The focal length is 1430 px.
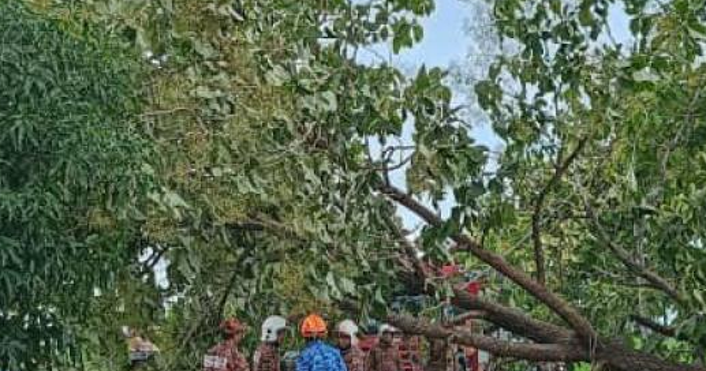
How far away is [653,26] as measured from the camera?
508 inches

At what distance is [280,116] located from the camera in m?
11.1

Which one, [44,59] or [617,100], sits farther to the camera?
[617,100]

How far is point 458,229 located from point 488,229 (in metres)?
0.68

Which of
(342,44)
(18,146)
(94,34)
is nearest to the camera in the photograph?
(18,146)

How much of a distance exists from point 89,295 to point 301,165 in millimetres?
2206

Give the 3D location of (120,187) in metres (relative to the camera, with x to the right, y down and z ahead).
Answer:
(-1.49, 0.01, 9.18)

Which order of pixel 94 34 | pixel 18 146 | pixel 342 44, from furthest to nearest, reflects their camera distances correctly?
pixel 342 44
pixel 94 34
pixel 18 146

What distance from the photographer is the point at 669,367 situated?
562 inches

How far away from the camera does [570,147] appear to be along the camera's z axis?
1320 cm

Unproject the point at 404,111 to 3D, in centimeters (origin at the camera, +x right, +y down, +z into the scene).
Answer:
(44, -63, 1204)

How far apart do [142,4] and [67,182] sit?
2.57 meters

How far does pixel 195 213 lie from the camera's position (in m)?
11.0

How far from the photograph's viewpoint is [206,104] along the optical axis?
10.9 meters

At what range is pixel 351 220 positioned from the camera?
11.9m

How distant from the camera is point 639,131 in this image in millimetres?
13398

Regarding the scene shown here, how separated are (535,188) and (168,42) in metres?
4.26

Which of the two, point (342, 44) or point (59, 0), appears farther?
point (342, 44)

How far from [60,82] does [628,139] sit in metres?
6.28

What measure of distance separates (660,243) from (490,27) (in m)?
2.69

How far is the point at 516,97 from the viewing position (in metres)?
13.1

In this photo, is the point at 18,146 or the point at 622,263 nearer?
the point at 18,146

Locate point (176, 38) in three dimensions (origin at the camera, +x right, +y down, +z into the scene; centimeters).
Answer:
(-136, -113, 1099)
